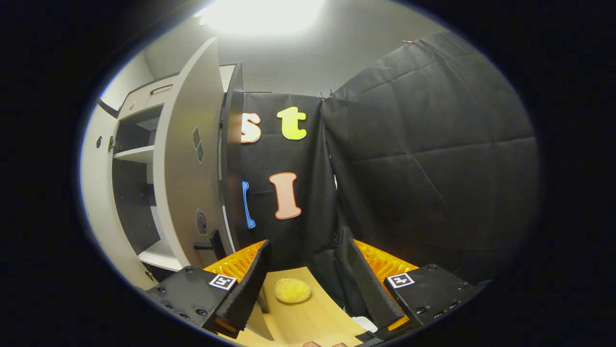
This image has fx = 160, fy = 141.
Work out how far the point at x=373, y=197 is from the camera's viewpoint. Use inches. Its depth is about 25.5 in.
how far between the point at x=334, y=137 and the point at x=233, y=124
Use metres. Somewhere around 0.629 m.
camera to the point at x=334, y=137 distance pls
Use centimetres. I'd estimate 88.2 cm.
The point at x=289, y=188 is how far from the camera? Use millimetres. That's 868 mm.
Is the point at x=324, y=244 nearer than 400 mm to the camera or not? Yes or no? No.
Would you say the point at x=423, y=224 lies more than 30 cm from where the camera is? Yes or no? Yes.
